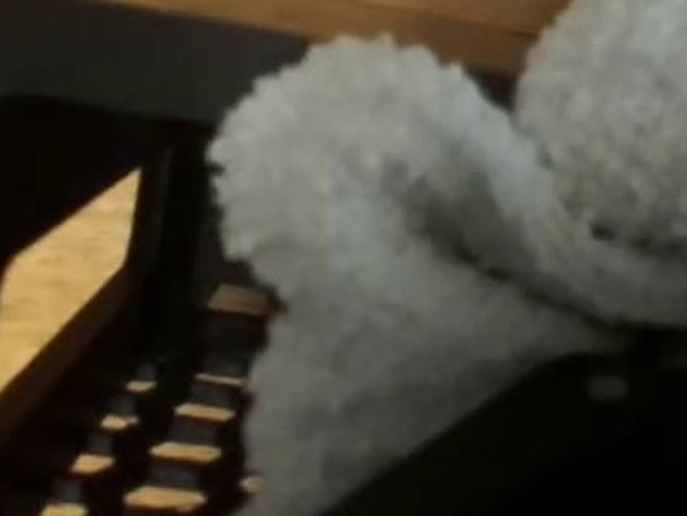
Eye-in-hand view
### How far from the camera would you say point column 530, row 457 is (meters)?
Depth: 0.110 m.

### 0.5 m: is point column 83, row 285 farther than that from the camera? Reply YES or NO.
NO

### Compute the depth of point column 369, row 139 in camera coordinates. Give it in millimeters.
Somewhere near 131 mm.

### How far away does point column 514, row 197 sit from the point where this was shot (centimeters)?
It's about 12.7 cm away.

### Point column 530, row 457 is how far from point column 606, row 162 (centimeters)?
That's roughly 3.3 cm.

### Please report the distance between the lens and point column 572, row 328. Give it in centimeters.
Estimated at 13.0 cm.

